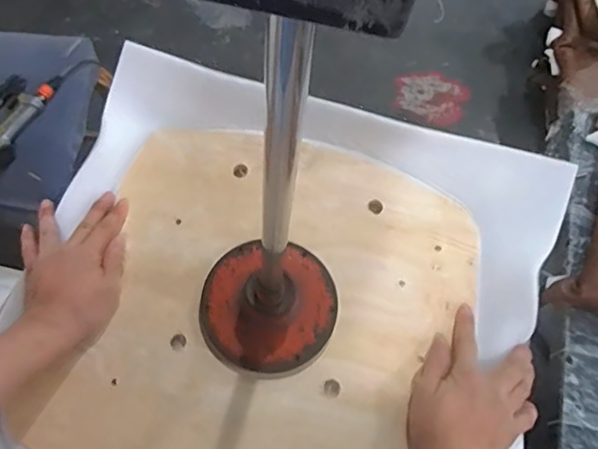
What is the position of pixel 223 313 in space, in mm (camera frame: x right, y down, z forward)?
(-80, 95, 557)

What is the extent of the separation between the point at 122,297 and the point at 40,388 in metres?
0.121

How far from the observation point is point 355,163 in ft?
2.162

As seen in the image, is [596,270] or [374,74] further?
[374,74]

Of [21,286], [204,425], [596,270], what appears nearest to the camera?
[204,425]

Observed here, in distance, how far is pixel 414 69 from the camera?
88.54 inches

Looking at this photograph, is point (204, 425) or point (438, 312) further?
point (438, 312)

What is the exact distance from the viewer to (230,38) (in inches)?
86.70

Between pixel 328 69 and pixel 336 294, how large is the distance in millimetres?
1872

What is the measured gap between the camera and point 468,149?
0.660m

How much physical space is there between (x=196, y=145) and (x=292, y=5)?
531mm

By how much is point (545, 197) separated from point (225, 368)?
1.346ft

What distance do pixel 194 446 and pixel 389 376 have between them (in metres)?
0.212

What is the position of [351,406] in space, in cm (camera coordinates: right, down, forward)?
(5.3, 18.9, 54.5)

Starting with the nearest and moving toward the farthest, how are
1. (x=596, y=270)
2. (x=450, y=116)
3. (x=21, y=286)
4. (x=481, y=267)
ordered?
1. (x=21, y=286)
2. (x=481, y=267)
3. (x=596, y=270)
4. (x=450, y=116)

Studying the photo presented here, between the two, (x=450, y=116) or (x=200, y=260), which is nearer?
(x=200, y=260)

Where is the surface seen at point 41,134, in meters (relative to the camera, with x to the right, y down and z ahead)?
(-0.566, -0.196, 1.148)

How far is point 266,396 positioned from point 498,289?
0.291 m

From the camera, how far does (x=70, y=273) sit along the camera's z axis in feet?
1.774

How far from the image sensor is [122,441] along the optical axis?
51.5cm

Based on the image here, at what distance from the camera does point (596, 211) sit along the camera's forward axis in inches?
42.27

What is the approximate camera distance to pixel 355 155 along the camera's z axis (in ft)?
2.174

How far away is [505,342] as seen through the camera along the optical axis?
0.589 meters
